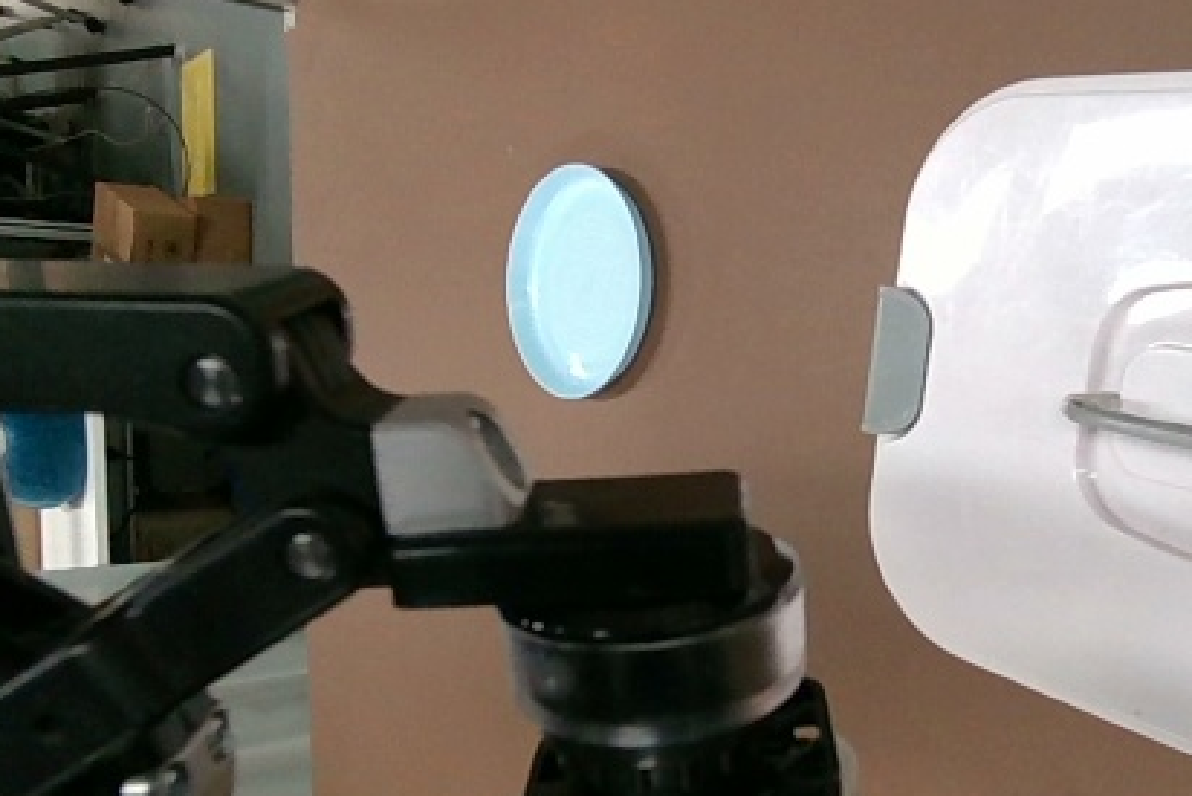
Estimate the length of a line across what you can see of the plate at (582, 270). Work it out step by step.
Real span: about 18.1 cm
Edges: (580, 166), (580, 398)
Span in pixels = 398 - 166 = 232 px
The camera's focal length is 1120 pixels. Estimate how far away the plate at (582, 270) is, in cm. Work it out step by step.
Distance = focal length * real span / span in pixels = 1120 * 18.1 / 232 = 87.4 cm
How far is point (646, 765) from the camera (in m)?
0.114
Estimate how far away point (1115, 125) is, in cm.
40.9
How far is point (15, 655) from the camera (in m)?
0.115
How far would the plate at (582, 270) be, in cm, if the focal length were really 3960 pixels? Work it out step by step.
Distance = focal length * real span / span in pixels = 3960 * 18.1 / 232 = 308.9 cm
